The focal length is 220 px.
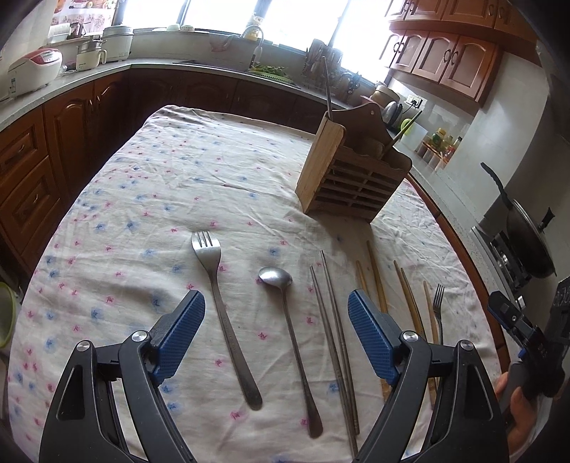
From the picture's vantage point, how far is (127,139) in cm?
117.0

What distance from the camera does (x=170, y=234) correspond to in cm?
22.0

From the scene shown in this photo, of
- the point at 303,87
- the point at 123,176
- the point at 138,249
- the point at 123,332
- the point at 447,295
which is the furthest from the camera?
the point at 303,87

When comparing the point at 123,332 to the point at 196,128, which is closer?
the point at 123,332

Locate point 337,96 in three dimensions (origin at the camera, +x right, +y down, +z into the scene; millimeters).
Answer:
(489, -1065, 1415)

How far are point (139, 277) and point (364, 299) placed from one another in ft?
0.61

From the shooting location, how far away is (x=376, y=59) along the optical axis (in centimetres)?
128.8

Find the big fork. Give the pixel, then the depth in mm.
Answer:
[218, 306], 186 mm

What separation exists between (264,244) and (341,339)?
13.7 centimetres

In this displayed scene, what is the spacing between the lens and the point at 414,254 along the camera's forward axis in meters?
0.36

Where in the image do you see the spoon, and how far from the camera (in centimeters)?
(276, 276), 22.6 centimeters

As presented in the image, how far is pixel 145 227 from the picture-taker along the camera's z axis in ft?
0.70

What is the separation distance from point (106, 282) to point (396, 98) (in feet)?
6.23

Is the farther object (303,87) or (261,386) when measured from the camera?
(303,87)

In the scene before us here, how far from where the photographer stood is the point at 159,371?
6.1 centimetres

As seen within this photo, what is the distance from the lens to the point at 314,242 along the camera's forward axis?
28.5 cm

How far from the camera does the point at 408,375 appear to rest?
0.05m

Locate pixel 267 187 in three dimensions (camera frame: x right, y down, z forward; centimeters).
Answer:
(-1.1, -7.1, 33.5)

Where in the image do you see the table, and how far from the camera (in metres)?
[142,199], 0.238 metres

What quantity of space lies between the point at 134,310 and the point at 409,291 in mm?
346
